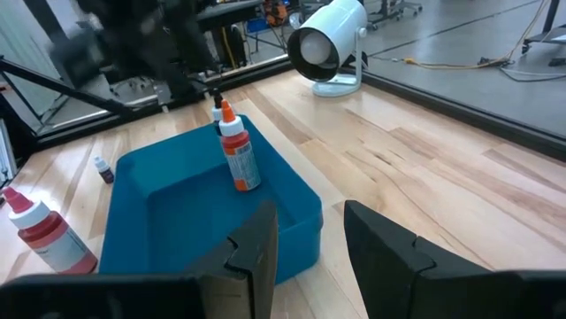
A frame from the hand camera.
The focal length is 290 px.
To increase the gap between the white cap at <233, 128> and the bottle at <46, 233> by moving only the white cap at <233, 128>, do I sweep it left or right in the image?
right
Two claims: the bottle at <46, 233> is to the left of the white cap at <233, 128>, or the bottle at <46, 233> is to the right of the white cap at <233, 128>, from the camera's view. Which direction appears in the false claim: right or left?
right
